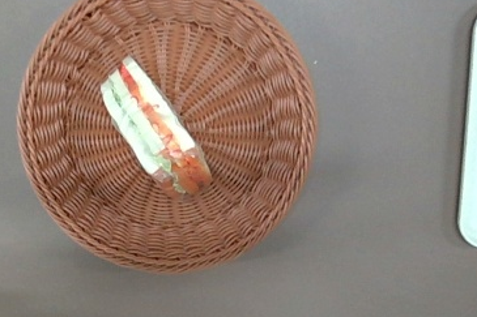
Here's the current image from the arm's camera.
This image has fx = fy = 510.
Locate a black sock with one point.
No black sock visible.
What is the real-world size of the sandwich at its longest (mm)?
139 millimetres.
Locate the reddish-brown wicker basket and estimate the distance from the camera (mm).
(250,148), 543 millimetres
